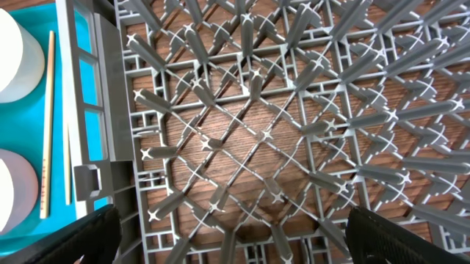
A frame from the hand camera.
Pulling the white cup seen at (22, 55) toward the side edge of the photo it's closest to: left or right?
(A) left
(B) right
(A) left
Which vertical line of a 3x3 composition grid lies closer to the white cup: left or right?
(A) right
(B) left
(B) left
